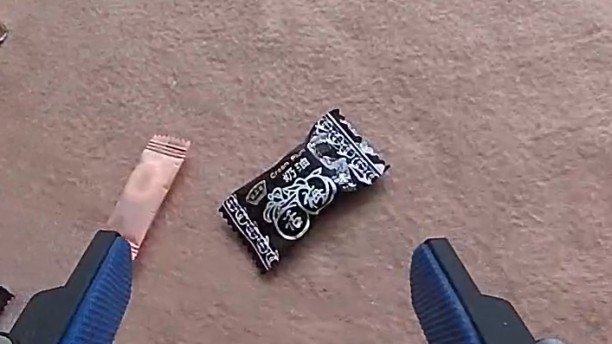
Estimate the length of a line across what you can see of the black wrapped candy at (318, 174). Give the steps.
Actual size: about 5.0 cm
Endpoints: (242, 240), (363, 137)
Apparent size = sqrt((363 - 242)^2 + (240 - 137)^2) = 159 px
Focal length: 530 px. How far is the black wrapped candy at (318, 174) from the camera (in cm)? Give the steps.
Distance from the camera = focal length * actual size / apparent size = 530 * 5.0 / 159 = 16.7 cm
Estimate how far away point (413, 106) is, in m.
0.165
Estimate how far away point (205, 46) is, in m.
0.216
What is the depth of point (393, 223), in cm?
15.0
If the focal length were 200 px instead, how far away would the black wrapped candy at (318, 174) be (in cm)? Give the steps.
Distance from the camera = focal length * actual size / apparent size = 200 * 5.0 / 159 = 6.3 cm
